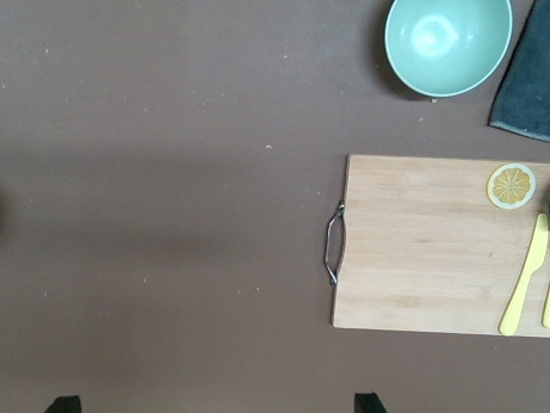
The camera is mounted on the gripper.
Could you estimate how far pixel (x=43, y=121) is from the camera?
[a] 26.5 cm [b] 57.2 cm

b

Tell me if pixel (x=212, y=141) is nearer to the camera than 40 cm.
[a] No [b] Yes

a

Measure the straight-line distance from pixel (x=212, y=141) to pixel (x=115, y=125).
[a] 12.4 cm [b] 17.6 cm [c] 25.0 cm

a

